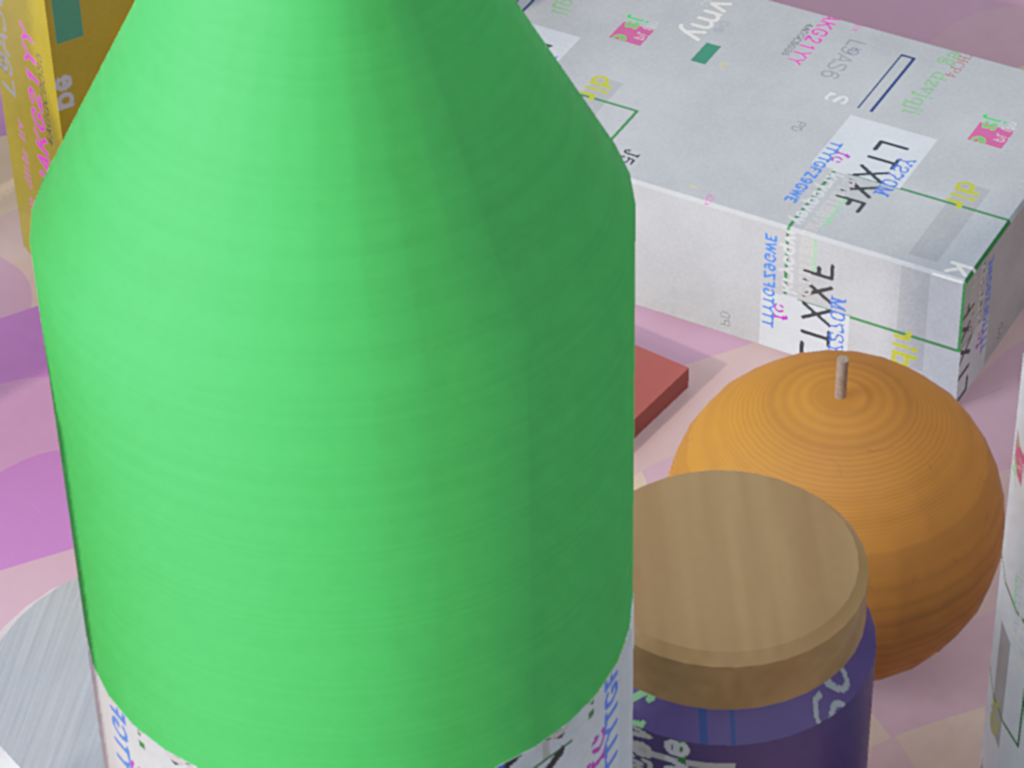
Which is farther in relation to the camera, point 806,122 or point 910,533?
point 806,122

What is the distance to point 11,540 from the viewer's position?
0.753 metres

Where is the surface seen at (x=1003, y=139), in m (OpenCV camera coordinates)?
(0.125, -0.062, 0.805)

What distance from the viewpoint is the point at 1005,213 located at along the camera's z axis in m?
0.781

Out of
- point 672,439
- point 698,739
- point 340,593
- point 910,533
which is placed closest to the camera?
point 340,593

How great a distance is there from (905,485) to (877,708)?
63mm

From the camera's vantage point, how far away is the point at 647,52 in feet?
2.754

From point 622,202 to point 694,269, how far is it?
1.144 feet

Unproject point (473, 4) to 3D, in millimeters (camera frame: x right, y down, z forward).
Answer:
(-5, -51, 428)

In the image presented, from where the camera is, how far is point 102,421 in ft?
1.465

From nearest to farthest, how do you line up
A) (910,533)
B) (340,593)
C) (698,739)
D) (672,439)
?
1. (340,593)
2. (698,739)
3. (910,533)
4. (672,439)

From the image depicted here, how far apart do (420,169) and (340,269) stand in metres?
0.017

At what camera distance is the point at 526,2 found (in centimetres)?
85.9

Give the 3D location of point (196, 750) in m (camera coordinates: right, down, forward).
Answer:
(-0.048, 0.055, 0.478)

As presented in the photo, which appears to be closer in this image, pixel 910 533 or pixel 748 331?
pixel 910 533

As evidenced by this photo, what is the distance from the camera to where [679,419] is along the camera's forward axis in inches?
30.84

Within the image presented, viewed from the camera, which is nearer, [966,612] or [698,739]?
[698,739]

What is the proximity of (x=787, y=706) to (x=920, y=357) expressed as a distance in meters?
0.204

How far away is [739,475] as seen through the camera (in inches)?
24.42

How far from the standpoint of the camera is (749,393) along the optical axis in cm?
68.8

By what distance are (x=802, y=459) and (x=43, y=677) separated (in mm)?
167

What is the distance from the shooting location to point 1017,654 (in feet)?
1.943

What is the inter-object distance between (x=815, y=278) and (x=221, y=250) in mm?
376
